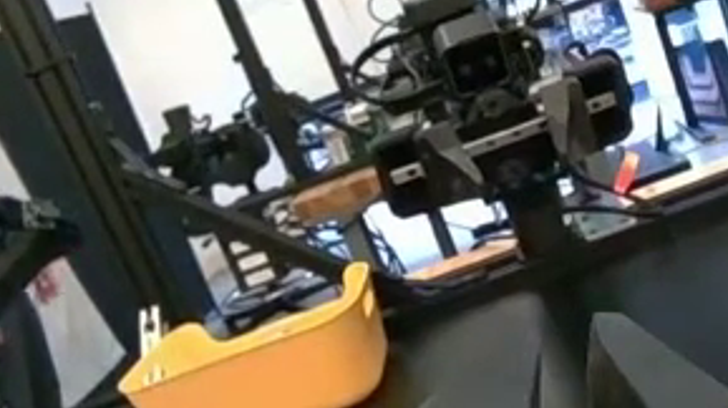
Q1. Is the spot at (457, 358) less than 0.29 m from the camera?
A1. Nope.

Q2. Length of the straight line joining the spot at (69, 164) and the spot at (268, 16)? Tell me briefly.
A2. It's about 3.856 m.

Q3. Would you say the spot at (268, 16) is behind the spot at (535, 379), depth-wise, from the camera's view?
A3. Yep.

Q4. how far away is the spot at (366, 368) from the camera in this shot
Tell me briefly.
A4. The depth is 0.648 m.

Q5. i need the depth for the spot at (623, 255)
Tell me briefly.
A5. It's about 0.726 m away.

Q6. Is it more than 1 m from the camera to the spot at (467, 79)?
A6. Nope.

Q7. How far does the spot at (69, 164) lie from the point of view of this shot? Tell me briefly.
A7. Somewhere near 0.786 m.

